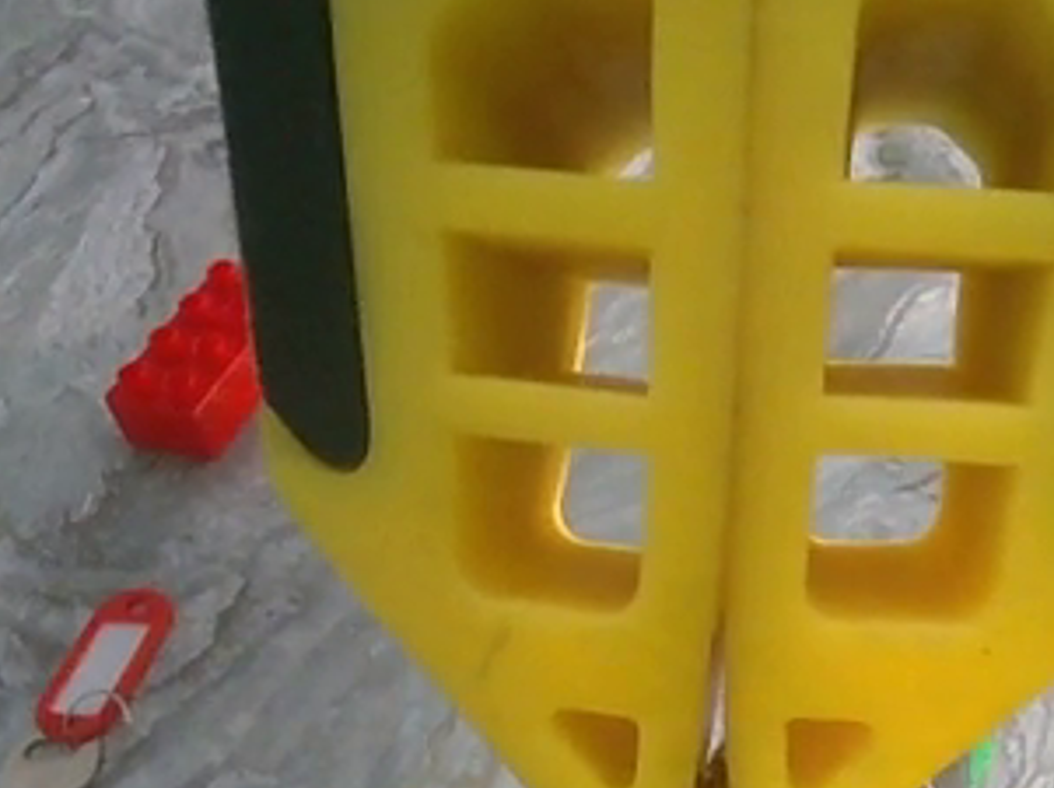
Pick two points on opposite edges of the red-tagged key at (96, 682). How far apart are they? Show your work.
True size ≈ 4.6 cm
Endpoints: (59, 740), (154, 593)
Size in the image = sqrt((154 - 59)^2 + (740 - 593)^2) = 175 px
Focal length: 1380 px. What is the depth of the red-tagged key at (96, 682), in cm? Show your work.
Depth = focal length * true size / size in the image = 1380 * 4.6 / 175 = 36.3 cm
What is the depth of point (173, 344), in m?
0.40
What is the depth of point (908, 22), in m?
0.07
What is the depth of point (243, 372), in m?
0.40
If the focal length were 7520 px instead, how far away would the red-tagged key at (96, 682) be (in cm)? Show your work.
Depth = focal length * true size / size in the image = 7520 * 4.6 / 175 = 197.7 cm
